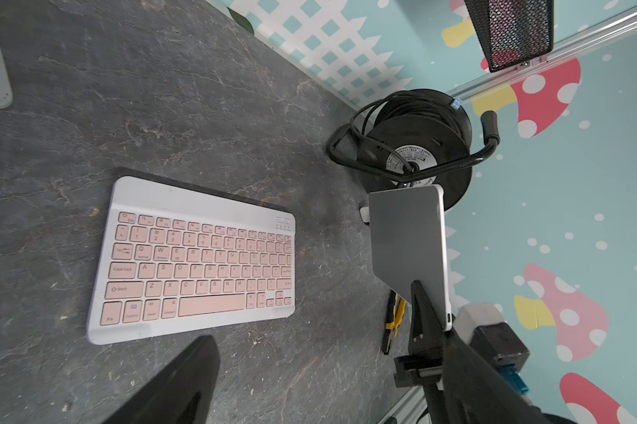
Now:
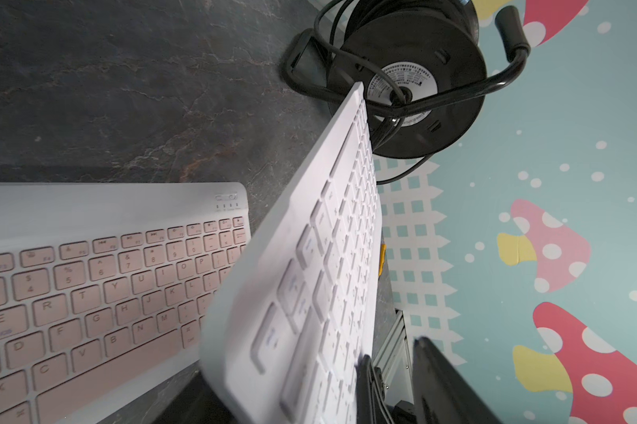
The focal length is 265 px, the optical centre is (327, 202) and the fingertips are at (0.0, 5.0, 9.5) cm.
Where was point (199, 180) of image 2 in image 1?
[269, 207]
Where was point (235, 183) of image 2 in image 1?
[290, 214]
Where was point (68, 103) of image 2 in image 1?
[215, 158]
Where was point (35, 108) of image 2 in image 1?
[202, 158]
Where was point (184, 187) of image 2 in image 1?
[261, 209]
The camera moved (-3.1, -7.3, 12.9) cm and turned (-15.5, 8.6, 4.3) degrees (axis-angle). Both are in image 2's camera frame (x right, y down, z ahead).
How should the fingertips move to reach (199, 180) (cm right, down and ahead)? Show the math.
Same point in image 1: (269, 207)
Lens distortion: small
Corrected for the turn = (269, 207) rotated by (15.5, -8.6, -4.3) degrees = (221, 139)
Parallax in y = 139 - 180 = -41 px
Pixels from centre = 139 - 202 = -63 px
Depth = (focal length * move down - pixels from centre * move ahead) / parallax = (265 * (-7.3) - (-63) * 12.9) / (-41) = (-1934.5 - (-812.7)) / (-41) = -1121.8 / (-41) = 27.4 cm
Right of the camera ≈ -13.2 cm
Down from the camera ≈ -2.1 cm
From the fingertips = (right, down, depth) - fingertips = (-13.2, -2.1, 27.4) - (0.0, 5.0, 9.5) = (-13.2, -7.1, 17.9) cm
If I closed now, would that point be between the fingertips? no
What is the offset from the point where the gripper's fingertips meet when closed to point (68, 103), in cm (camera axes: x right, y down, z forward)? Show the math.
Same point in image 1: (215, 158)
Lens distortion: small
Corrected for the turn = (215, 158) rotated by (15.5, -8.6, -4.3) degrees = (145, 83)
Parallax in x = 145 - 68 = 77 px
Pixels from centre = 145 - 327 = -182 px
Depth = (focal length * move right - pixels from centre * move ahead) / parallax = (265 * (-3.1) - (-182) * 12.9) / 77 = (-821.5 - (-2347.8)) / 77 = 1526.3 / 77 = 19.8 cm
Right of the camera ≈ -19.4 cm
Down from the camera ≈ -6.9 cm
From the fingertips = (right, down, depth) - fingertips = (-19.4, -6.9, 19.8) - (0.0, 5.0, 9.5) = (-19.4, -11.9, 10.3) cm
If I closed now, would that point be between the fingertips? no
